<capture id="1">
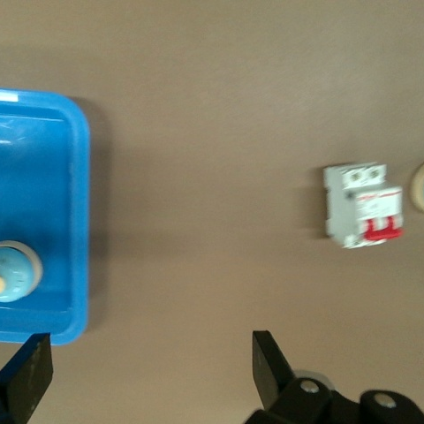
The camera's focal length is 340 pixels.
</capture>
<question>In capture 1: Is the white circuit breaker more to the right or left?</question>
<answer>right</answer>
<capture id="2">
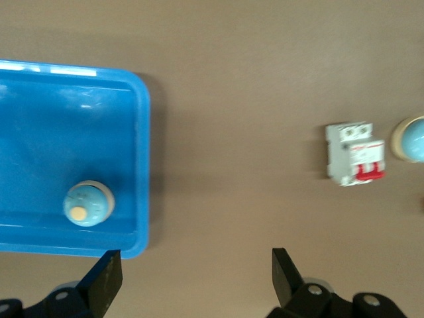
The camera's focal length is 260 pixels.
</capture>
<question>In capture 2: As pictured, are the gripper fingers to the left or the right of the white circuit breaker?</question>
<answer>left</answer>
